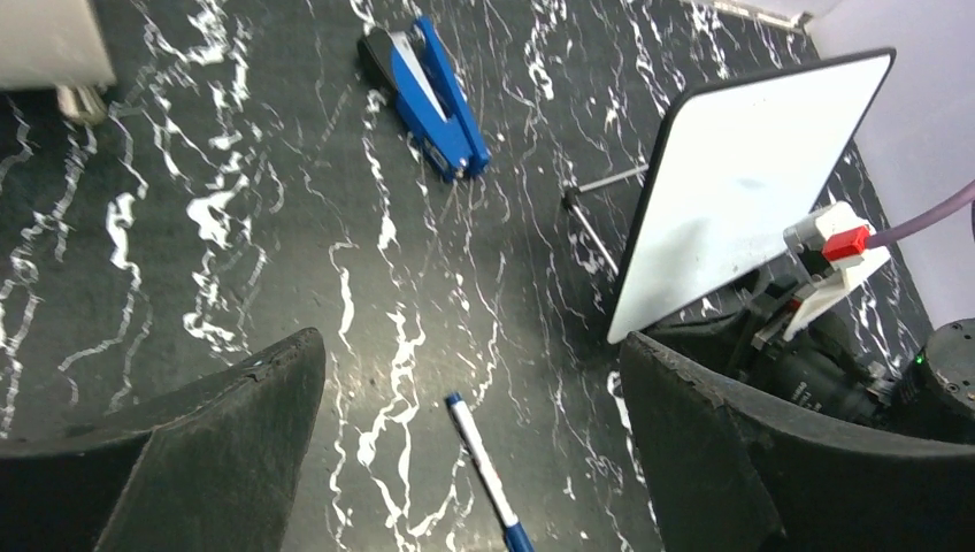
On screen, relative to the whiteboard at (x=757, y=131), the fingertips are lower.
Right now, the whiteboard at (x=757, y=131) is 300 millimeters from the gripper tips.
